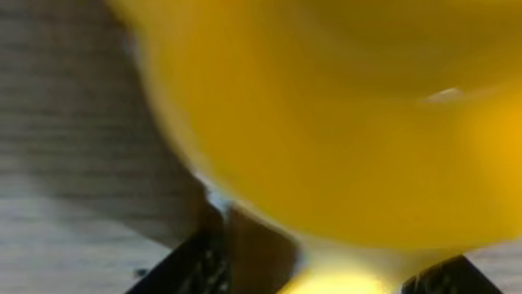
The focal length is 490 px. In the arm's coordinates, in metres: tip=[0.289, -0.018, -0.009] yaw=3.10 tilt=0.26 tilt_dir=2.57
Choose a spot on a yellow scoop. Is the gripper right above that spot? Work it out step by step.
Yellow scoop: pixel (457, 6)
Where the gripper would land: (315, 260)
Gap right in the image: about 0.021 m
Gap up in the image: about 0.051 m
Image right, in the arm's axes = (cos(yaw), sin(yaw)) = (cos(3.10), sin(3.10)) = (-0.999, 0.042)
Image up, in the arm's axes = (-sin(yaw), cos(yaw)) = (-0.042, -0.999)
Move = gap right * image right + gap up * image up = 0.021 * (-0.999, 0.042) + 0.051 * (-0.042, -0.999) = (-0.023, -0.050) m
New position = tip + move = (0.289, -0.018) + (-0.023, -0.050) = (0.266, -0.068) m
Length of the move = sqrt((-0.023)^2 + (-0.050)^2) = 0.055 m
Lined up (within 0.02 m)? 0.055 >= 0.02, so no
